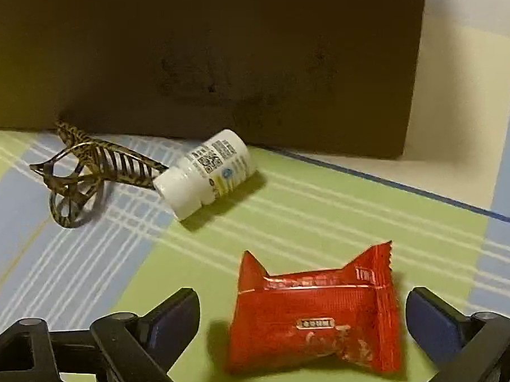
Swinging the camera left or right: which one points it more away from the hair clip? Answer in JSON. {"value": "right"}
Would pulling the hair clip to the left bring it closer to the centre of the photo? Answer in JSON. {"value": "no"}
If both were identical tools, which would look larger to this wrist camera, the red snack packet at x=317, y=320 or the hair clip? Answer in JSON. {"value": "the red snack packet"}
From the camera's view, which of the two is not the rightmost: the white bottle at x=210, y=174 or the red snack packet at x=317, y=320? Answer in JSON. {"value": "the white bottle"}
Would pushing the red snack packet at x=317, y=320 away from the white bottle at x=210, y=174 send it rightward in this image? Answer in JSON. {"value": "yes"}
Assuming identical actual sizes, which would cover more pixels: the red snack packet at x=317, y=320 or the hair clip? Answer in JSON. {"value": "the red snack packet"}
